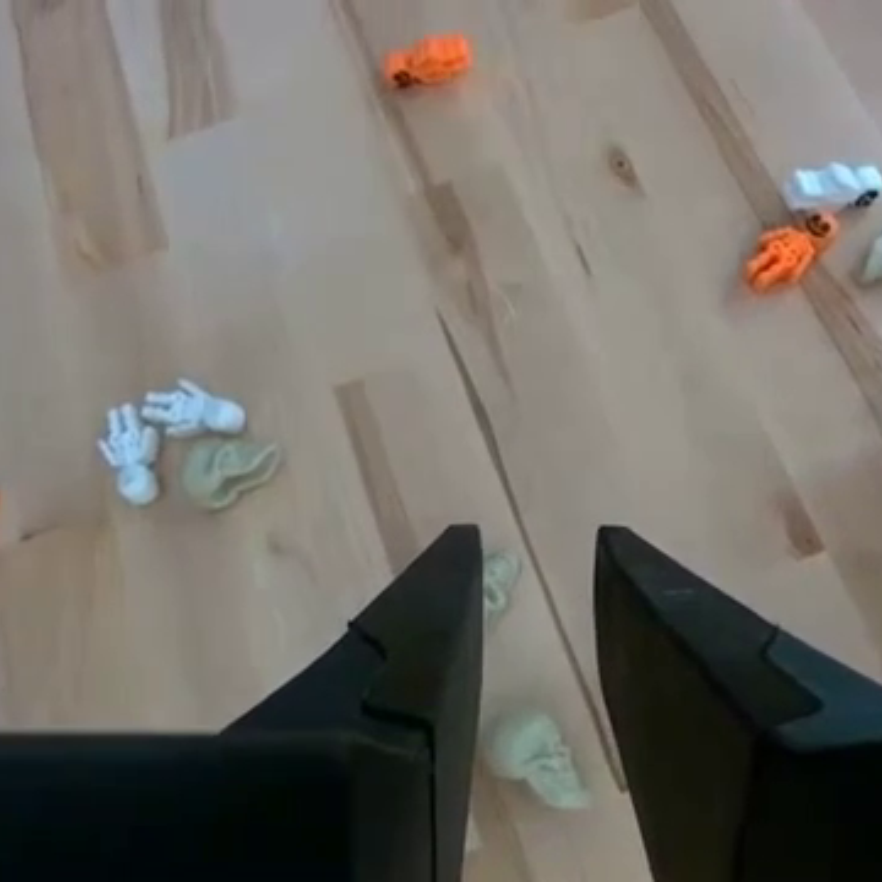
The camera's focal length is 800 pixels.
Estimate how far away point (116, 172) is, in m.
0.32
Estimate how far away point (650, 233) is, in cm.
28.5
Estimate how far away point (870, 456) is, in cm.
25.4
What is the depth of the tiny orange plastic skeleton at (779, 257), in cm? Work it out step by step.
Real span ≈ 3.6 cm
Edges: (751, 286), (826, 211)
Span in pixels = √((826 - 751)² + (286 - 211)²) = 106 px
Depth = focal length · real span / span in pixels = 800 · 3.6 / 106 = 27.2 cm
